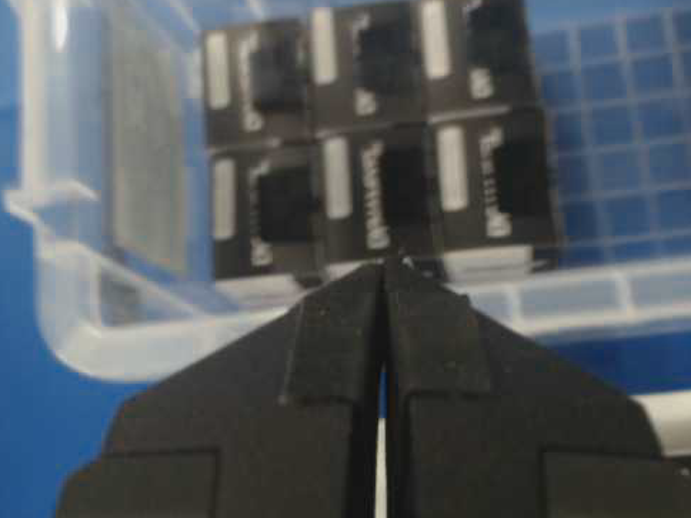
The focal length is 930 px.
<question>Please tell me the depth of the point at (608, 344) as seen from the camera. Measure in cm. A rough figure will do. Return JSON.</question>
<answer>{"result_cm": 40}</answer>
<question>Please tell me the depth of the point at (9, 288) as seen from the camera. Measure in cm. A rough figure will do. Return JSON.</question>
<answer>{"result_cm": 46}</answer>
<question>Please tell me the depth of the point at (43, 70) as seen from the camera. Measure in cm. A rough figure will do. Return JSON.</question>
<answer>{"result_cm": 31}</answer>
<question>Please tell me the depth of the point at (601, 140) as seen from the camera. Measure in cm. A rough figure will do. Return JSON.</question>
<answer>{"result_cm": 43}</answer>
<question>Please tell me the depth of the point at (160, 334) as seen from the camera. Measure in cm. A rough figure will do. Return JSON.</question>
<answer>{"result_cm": 28}</answer>
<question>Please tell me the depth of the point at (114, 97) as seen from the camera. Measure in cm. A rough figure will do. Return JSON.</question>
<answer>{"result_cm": 34}</answer>
